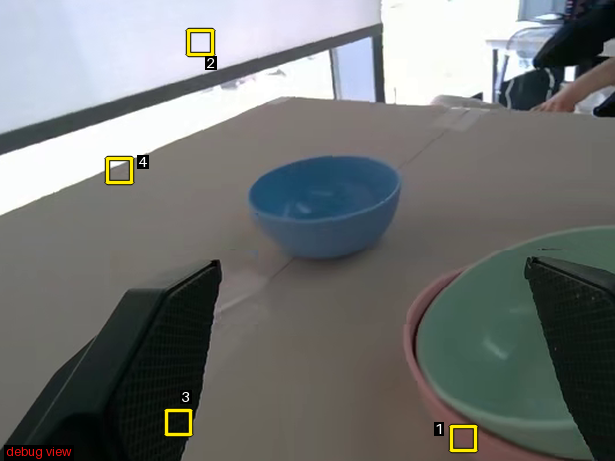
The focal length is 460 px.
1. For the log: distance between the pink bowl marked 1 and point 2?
As the crow flies, the pink bowl marked 1 to point 2 is 36.6 in.
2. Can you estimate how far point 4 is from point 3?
The direct distance between point 3 and point 4 works out to 27.1 in.
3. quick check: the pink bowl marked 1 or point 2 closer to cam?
In the comparison between the pink bowl marked 1 and point 2, the closer to the camera is the pink bowl marked 1.
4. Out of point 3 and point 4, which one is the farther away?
Ranking point 3 and point 4 by depth, the farther comes out as point 4.
